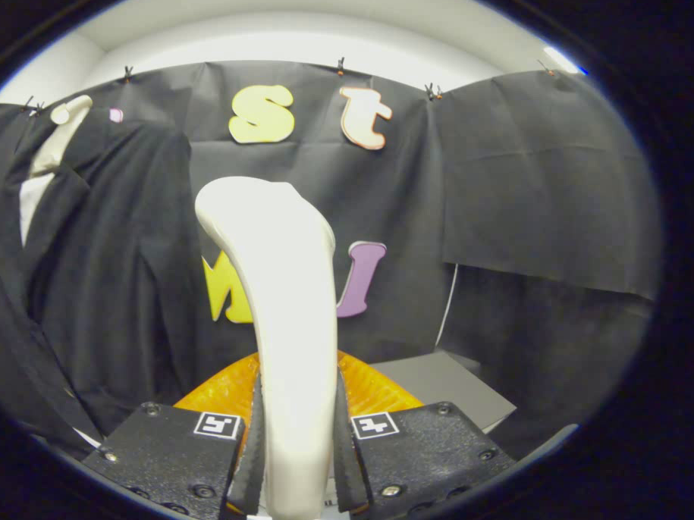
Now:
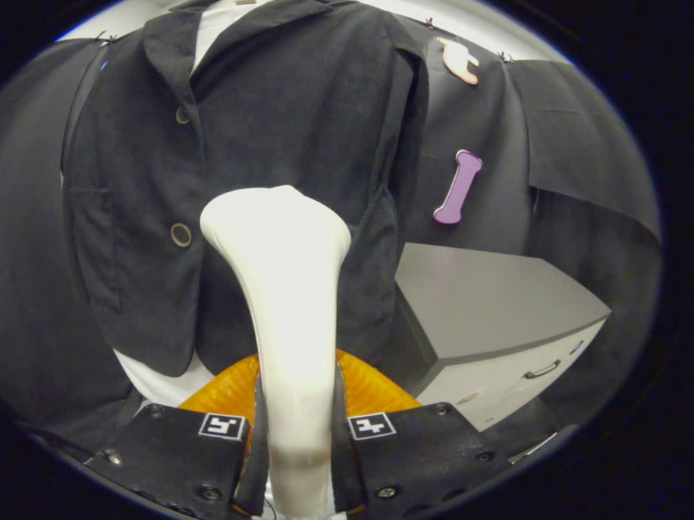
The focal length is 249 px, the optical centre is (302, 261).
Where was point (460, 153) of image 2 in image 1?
[355, 247]
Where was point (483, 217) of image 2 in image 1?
[389, 305]
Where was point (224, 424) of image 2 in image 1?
on the gripper
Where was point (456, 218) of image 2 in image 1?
[359, 309]
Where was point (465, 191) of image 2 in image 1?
[367, 280]
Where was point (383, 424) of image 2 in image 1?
on the gripper
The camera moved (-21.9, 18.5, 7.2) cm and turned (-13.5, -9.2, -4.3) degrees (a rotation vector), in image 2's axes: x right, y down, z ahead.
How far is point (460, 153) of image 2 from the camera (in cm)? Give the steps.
Match in image 1: (355, 247)
Lens distortion: too large to triangulate
Depth by eye ≈ 61.3 cm
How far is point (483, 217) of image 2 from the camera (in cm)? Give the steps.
Match in image 1: (389, 305)
Lens distortion: too large to triangulate
Depth by eye ≈ 72.2 cm
